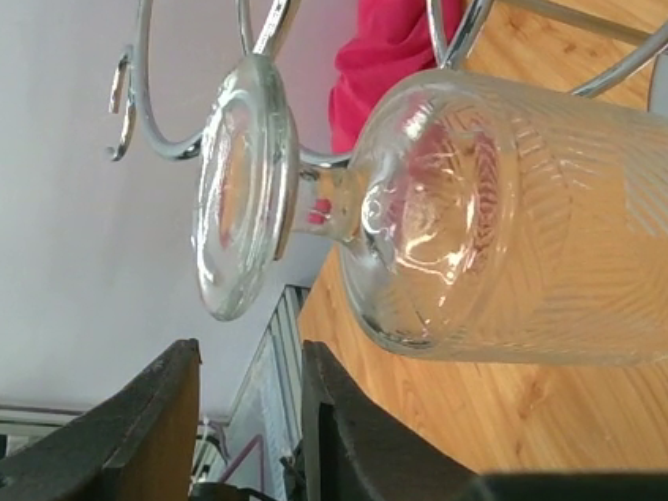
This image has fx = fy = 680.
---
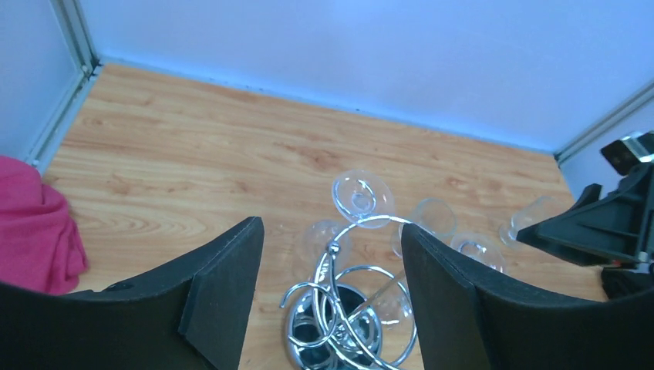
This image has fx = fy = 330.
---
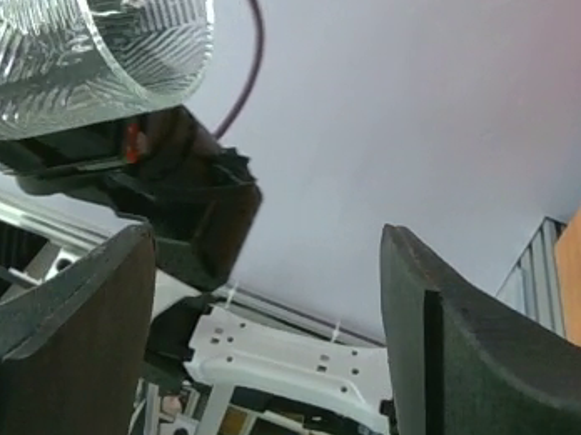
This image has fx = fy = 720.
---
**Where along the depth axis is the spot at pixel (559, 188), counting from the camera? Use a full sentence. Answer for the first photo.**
The distance from the camera to the spot at pixel (559, 188) comes out to 14.0 centimeters.

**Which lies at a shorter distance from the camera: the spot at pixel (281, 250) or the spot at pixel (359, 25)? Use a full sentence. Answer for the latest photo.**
Of the spot at pixel (359, 25) and the spot at pixel (281, 250), the one nearer the lens is the spot at pixel (359, 25).

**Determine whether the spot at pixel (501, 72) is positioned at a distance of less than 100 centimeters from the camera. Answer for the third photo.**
yes

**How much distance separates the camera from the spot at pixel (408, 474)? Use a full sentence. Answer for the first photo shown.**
Along the camera's viewing axis, the spot at pixel (408, 474) is 7.5 centimeters out.

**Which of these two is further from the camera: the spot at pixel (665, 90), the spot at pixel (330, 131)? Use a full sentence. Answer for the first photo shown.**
Between the spot at pixel (330, 131) and the spot at pixel (665, 90), the one that lies farther from the camera is the spot at pixel (330, 131).

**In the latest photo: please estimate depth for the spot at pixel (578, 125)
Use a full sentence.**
Relative to the camera, the spot at pixel (578, 125) sits at a depth of 79.7 centimeters.

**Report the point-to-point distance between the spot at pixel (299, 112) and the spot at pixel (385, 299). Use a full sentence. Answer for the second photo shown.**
In the real scene, the spot at pixel (299, 112) and the spot at pixel (385, 299) are separated by 42.0 centimeters, point to point.

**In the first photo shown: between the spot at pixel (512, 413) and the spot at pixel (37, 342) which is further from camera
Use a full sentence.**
For the spot at pixel (512, 413) versus the spot at pixel (37, 342), the deeper object is the spot at pixel (37, 342).

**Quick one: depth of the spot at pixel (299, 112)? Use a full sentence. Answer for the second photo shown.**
The camera is separated from the spot at pixel (299, 112) by 71.9 centimeters.

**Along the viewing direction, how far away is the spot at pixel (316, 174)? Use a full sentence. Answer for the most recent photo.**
In camera coordinates, the spot at pixel (316, 174) has a depth of 91.2 centimeters.

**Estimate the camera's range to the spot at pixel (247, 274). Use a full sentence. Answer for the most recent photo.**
From where the picture was taken, the spot at pixel (247, 274) is about 103.4 centimeters away.

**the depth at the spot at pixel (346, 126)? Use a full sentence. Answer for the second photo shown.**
The distance from the camera to the spot at pixel (346, 126) comes out to 73.8 centimeters.

